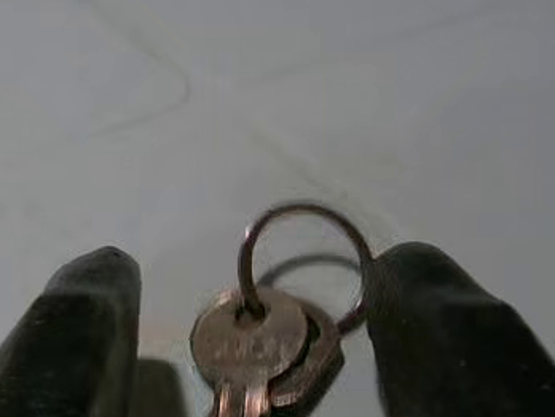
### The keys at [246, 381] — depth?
Roughly 108 mm

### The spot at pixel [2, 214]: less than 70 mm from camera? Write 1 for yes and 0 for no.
0

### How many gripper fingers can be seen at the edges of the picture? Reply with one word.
Two

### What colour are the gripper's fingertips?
Black

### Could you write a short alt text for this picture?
Keys on a metal ring sit between two dark gripper fingers against a pale grey surface.

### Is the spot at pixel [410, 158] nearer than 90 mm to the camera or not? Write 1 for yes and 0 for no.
0

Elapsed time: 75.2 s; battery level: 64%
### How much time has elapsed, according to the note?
75.2 s

